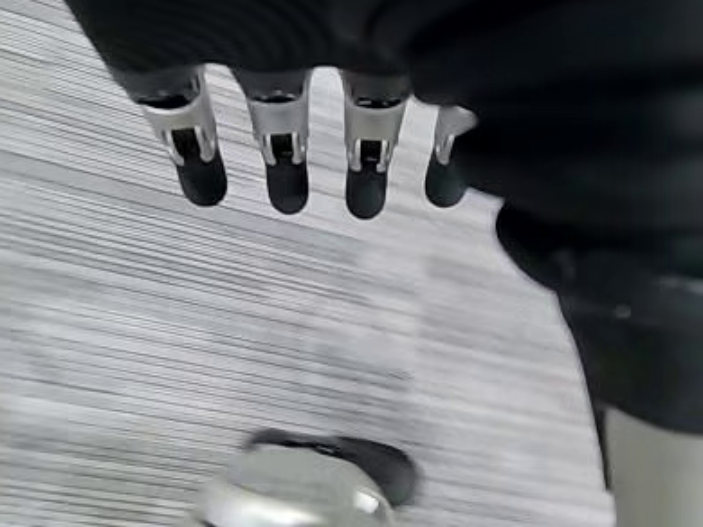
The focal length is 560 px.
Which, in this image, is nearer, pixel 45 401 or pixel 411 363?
pixel 45 401

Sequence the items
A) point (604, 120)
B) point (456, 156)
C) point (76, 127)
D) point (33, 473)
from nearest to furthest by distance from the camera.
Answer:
point (604, 120) → point (456, 156) → point (33, 473) → point (76, 127)

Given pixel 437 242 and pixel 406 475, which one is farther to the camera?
pixel 437 242

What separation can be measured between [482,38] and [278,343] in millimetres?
561

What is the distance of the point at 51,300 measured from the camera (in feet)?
1.829

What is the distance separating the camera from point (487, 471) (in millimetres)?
625

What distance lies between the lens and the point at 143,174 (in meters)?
0.598

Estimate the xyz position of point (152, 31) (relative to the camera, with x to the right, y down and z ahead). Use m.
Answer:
(-0.031, -0.036, 0.088)

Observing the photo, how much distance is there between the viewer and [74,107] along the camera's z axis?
0.595 metres

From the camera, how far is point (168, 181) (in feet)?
1.978

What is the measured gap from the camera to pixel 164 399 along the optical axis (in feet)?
1.853

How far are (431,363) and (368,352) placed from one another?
7.5cm

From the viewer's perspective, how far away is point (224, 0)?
0.257 feet

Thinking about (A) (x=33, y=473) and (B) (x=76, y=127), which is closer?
(A) (x=33, y=473)

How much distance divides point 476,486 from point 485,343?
15.9 centimetres

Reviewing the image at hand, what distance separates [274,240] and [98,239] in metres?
0.176

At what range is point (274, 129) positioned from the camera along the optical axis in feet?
0.545

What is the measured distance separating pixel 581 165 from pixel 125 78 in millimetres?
95

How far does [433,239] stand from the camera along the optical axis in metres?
0.658

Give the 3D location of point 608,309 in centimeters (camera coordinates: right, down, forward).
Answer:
(2.4, 0.4, 5.3)

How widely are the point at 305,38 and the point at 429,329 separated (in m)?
0.570

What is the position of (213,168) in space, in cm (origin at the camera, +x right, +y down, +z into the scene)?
(-4.5, -3.1, 18.5)

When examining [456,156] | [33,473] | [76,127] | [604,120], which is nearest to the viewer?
[604,120]
